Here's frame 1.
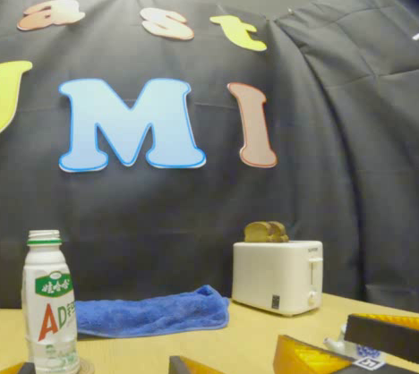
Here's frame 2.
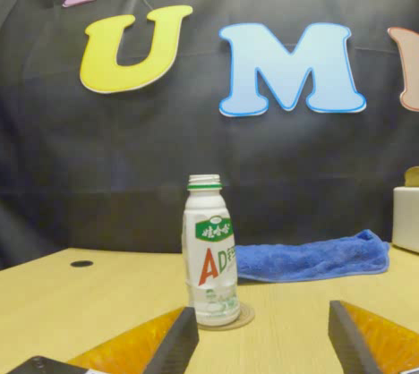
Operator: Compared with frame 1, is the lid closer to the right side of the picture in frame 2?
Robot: yes
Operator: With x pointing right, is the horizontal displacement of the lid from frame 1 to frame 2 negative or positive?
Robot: positive
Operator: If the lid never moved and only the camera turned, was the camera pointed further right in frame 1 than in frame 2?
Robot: yes
